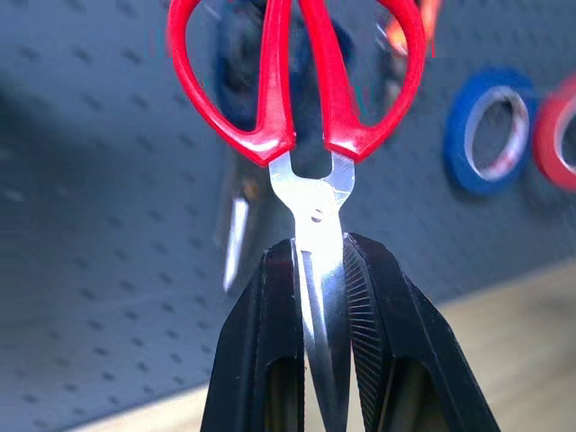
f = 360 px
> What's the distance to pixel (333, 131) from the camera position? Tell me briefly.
Seen from the camera, pixel (333, 131) lies at a depth of 107 mm.
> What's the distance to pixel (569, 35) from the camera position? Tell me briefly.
Seen from the camera, pixel (569, 35) lies at a depth of 337 mm.
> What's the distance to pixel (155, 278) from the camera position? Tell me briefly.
Seen from the camera, pixel (155, 278) lies at a depth of 258 mm.
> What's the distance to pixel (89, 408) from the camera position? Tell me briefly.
Seen from the camera, pixel (89, 408) lies at a depth of 273 mm.
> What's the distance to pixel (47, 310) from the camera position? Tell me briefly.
Seen from the camera, pixel (47, 310) lies at a depth of 237 mm.
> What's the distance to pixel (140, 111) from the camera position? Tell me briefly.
Seen from the camera, pixel (140, 111) lies at a depth of 216 mm.
